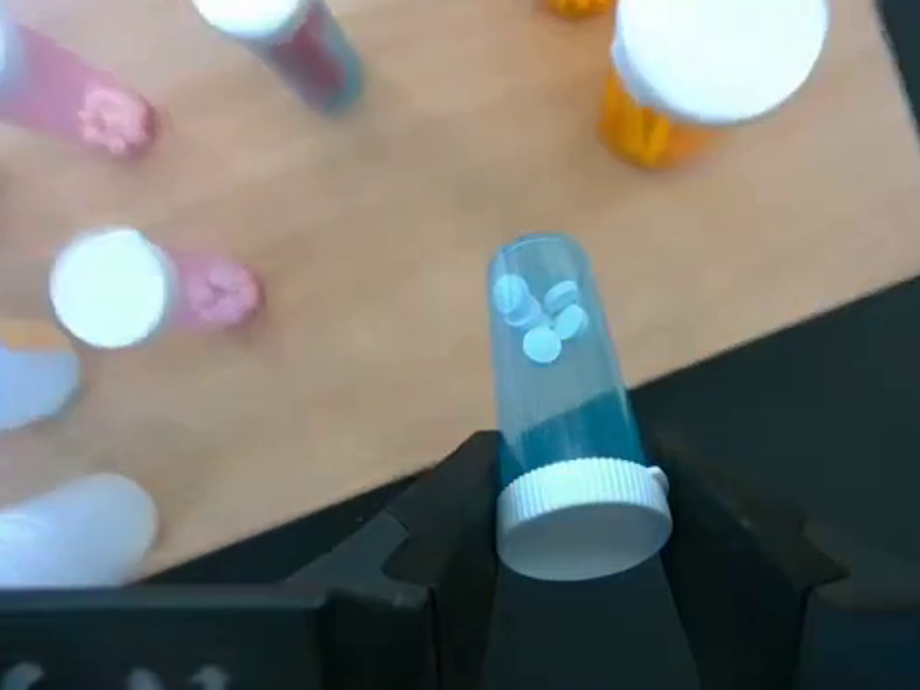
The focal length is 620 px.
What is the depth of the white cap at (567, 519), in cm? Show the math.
Physical span ≈ 2.4 cm
Opposite edges: (497, 519), (669, 519)
Span in the image = 669 − 497 = 172 px
Depth = focal length × physical span / span in the image = 620 × 2.4 / 172 = 8.7 cm
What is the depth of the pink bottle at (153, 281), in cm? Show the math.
Physical span ≈ 2.2 cm
Opposite edges: (145, 236), (162, 332)
Span in the image = √((162 − 145)² + (332 − 236)²) = 97 px
Depth = focal length × physical span / span in the image = 620 × 2.2 / 97 = 14.1 cm
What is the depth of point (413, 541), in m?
0.067
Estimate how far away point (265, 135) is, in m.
0.196
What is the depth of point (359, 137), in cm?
19.6
